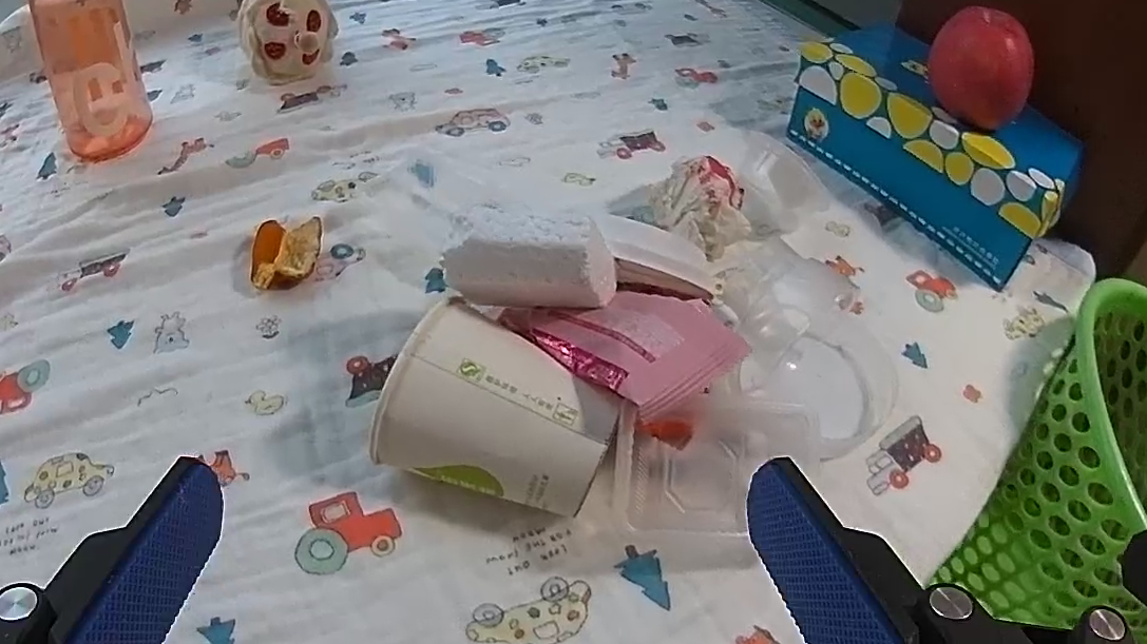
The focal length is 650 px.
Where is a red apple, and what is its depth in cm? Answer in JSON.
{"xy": [983, 54], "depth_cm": 31.6}
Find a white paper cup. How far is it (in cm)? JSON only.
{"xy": [479, 410], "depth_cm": 23.4}
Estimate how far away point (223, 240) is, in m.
0.366
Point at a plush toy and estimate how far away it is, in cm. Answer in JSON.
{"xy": [285, 24], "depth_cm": 46.0}
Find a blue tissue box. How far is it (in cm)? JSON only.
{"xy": [983, 191], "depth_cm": 33.7}
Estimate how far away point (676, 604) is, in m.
0.227
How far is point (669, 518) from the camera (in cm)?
25.7
